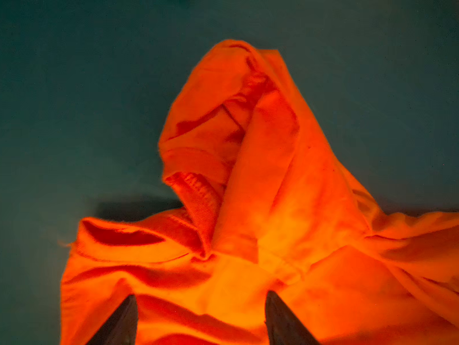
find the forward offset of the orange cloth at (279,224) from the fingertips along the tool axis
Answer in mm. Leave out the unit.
84
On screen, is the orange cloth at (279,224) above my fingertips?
yes
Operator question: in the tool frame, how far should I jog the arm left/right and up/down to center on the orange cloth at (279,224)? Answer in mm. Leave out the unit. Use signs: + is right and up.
76, -29
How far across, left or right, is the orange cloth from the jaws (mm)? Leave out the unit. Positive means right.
76
